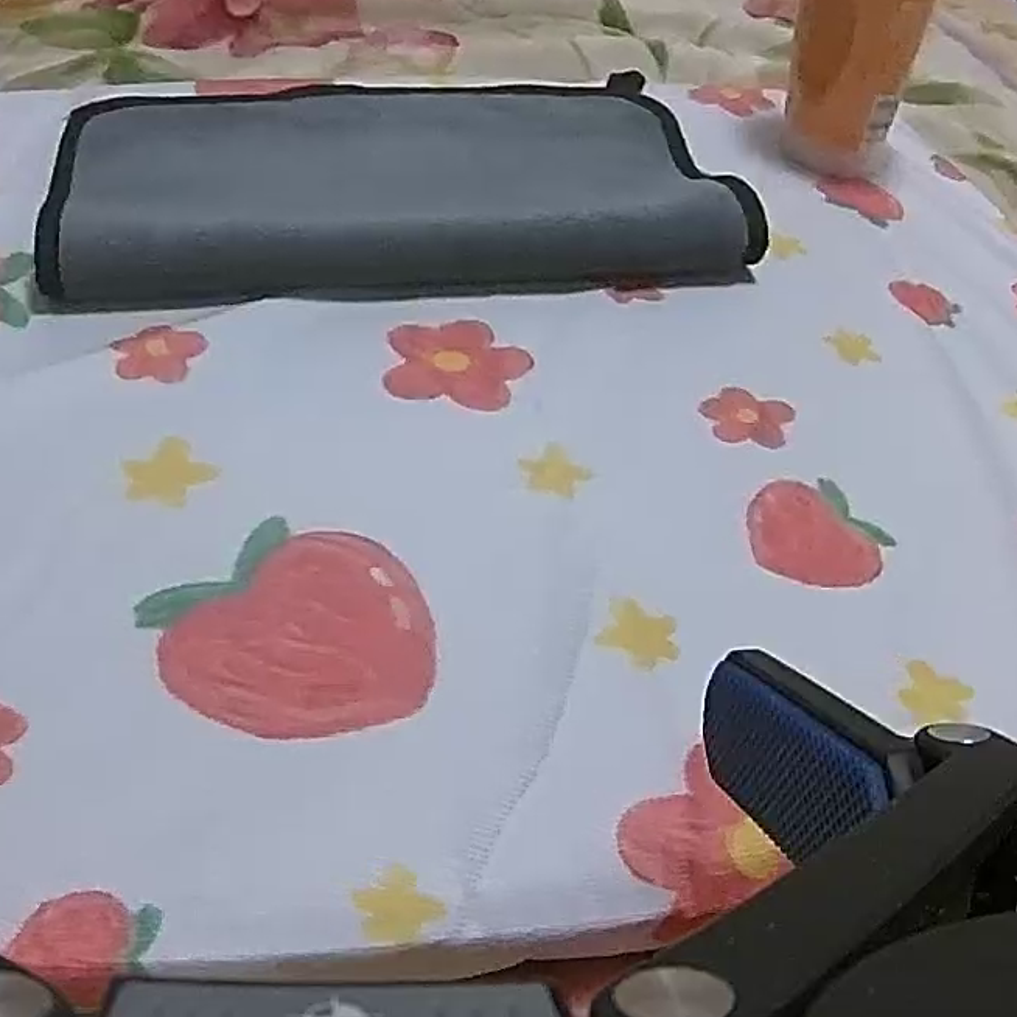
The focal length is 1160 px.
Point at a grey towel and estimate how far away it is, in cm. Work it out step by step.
Pixel: (386, 190)
Opposite edges: (41, 206), (736, 176)
Span in the image = √((736 − 41)² + (206 − 176)²) = 696 px
Actual span ≈ 29.8 cm
Depth = focal length × actual span / span in the image = 1160 × 29.8 / 696 = 49.7 cm
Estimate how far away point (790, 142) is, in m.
0.573
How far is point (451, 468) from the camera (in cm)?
37.2
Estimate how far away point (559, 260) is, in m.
0.457
